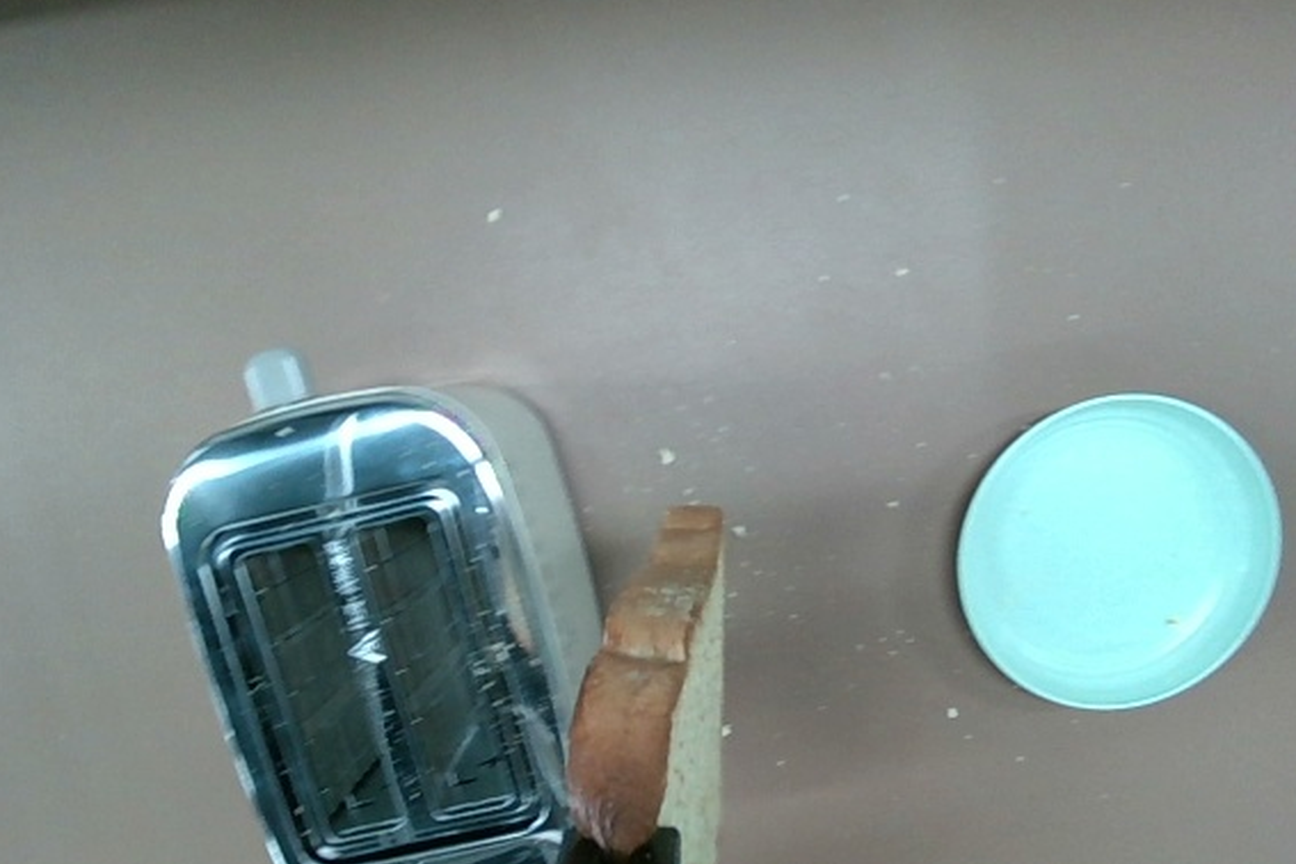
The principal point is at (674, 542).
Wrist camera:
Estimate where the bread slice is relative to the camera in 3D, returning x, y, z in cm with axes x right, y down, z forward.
(-0.5, 3.7, 14.5)
